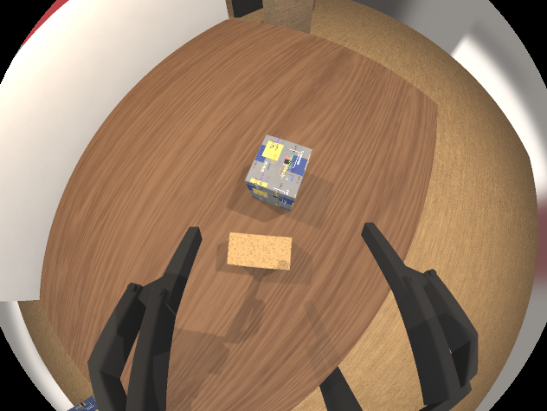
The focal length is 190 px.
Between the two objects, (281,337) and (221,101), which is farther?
(221,101)

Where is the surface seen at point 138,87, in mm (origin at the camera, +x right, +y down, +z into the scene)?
(-389, -340, 355)

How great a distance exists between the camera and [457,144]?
1003 mm

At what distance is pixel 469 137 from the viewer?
1.031 meters

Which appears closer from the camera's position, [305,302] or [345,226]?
[305,302]

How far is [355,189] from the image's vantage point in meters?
0.275

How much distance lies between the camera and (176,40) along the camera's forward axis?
0.363 meters

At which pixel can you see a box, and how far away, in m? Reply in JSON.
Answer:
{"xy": [278, 172], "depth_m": 0.208}

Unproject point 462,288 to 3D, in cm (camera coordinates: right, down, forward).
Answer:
(138.7, 60.5, 74.6)

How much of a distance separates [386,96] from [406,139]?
120 mm

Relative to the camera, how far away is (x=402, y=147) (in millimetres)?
292

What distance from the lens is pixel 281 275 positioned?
0.249 m

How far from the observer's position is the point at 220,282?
24.7 cm

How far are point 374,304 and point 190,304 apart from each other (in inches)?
11.27

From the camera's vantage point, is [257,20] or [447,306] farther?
[257,20]

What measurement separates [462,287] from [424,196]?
4.420 feet

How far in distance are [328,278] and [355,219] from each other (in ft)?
0.318

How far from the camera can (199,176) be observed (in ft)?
0.931
